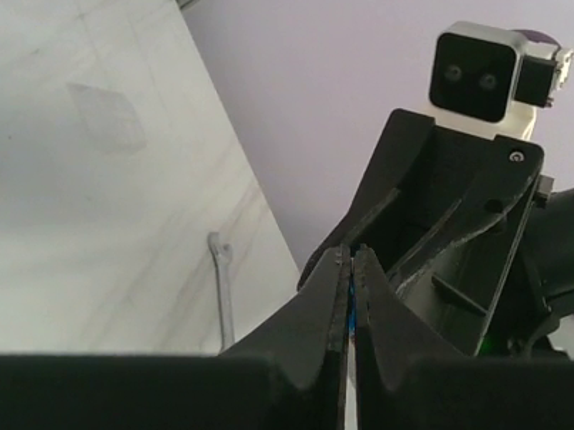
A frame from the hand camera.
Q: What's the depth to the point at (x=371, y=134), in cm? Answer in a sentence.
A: From where the picture was taken, the point at (x=371, y=134) is about 85.0 cm away.
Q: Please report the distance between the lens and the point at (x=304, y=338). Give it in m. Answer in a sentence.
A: The point at (x=304, y=338) lies at roughly 0.087 m from the camera.
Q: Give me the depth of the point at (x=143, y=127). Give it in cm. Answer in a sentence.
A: The estimated depth of the point at (x=143, y=127) from the camera is 62.0 cm.
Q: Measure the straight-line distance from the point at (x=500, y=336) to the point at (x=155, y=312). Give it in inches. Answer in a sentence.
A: Measured in 3D, the distance from the point at (x=500, y=336) to the point at (x=155, y=312) is 11.8 in.
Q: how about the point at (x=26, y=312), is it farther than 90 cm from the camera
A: No.
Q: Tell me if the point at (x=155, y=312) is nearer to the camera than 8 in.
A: No.
